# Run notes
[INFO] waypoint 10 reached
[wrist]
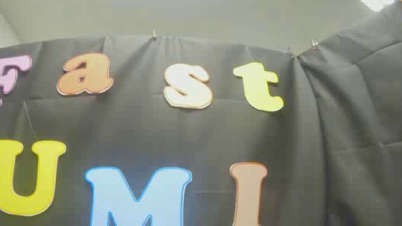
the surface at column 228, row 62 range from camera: 125.2 centimeters
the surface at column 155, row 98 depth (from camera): 97.7 centimeters
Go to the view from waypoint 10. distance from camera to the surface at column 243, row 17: 245.2 centimeters
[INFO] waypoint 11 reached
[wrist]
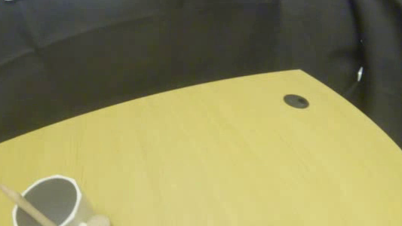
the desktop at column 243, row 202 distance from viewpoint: 29.1 centimeters
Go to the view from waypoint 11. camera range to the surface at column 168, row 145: 40.2 centimeters
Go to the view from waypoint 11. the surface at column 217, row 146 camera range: 39.2 centimeters
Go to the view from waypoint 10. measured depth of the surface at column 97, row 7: 214.8 centimeters
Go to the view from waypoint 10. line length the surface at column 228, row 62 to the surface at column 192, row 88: 32.3 centimeters
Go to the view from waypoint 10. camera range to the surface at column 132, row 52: 112.8 centimeters
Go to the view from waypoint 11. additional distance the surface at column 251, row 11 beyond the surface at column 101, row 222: 45.1 centimeters
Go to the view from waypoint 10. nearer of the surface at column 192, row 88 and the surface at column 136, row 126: The surface at column 136, row 126
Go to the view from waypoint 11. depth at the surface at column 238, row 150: 38.2 centimeters
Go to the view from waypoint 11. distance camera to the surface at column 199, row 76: 66.4 centimeters
